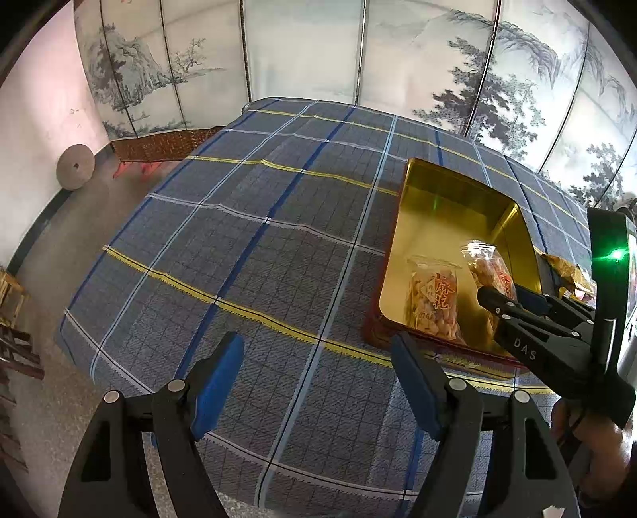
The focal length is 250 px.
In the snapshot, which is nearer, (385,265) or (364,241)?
(385,265)

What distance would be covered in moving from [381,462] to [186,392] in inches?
6.20

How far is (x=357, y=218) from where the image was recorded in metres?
0.280

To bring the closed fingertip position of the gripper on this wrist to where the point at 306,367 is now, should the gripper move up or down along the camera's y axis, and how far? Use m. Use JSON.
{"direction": "down", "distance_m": 0.043}

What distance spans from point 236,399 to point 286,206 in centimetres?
21.8

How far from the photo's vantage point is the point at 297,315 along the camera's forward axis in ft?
0.695

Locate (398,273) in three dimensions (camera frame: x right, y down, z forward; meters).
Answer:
(0.082, 0.002, 0.239)

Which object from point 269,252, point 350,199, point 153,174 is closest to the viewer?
point 269,252

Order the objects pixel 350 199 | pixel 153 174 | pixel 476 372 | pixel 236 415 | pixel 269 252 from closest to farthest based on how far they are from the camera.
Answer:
pixel 236 415 → pixel 476 372 → pixel 269 252 → pixel 350 199 → pixel 153 174

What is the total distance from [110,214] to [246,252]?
1714 millimetres

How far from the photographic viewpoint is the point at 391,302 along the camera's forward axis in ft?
0.725

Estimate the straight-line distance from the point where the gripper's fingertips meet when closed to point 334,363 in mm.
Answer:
72

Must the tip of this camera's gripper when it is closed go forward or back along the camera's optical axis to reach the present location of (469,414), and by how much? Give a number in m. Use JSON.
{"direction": "back", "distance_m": 0.077}

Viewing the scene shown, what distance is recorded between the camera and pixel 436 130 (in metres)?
0.470

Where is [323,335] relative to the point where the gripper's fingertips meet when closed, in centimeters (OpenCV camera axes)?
(0.5, 2.0, 7.1)

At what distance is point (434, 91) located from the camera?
701 millimetres

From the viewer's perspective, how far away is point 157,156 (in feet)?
4.448

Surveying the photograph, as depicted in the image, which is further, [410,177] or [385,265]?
[410,177]

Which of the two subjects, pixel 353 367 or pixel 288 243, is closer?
pixel 353 367

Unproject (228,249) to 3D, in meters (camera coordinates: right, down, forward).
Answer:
(-0.096, -0.024, 0.251)

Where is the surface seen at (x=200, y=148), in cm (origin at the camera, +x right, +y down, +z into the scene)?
(-22.0, -23.0, 38.3)

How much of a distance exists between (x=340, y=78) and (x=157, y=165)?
1.500m

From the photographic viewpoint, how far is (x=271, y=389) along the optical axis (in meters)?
0.175

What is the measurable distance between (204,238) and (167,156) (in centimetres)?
161.9

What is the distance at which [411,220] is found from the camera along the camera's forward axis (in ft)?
0.939

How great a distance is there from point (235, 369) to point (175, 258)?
0.204 meters

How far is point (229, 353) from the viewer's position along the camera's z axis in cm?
8.9
